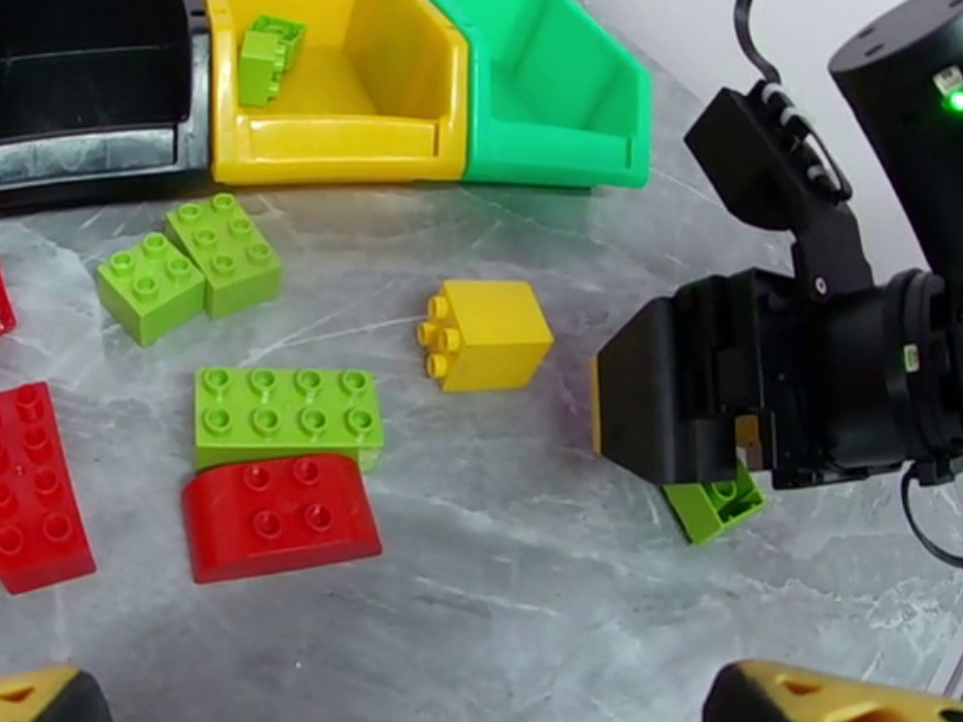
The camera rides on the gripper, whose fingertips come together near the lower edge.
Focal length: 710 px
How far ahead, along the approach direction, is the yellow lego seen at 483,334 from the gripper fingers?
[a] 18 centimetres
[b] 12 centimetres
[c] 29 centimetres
[a] 18 centimetres
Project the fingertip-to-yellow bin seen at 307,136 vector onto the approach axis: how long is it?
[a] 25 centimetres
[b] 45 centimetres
[a] 25 centimetres
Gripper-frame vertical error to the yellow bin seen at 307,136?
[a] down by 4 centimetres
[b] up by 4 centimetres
[b] up by 4 centimetres
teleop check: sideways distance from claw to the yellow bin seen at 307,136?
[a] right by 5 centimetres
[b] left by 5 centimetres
[b] left by 5 centimetres
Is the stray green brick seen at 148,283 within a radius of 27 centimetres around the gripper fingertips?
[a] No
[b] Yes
[b] Yes
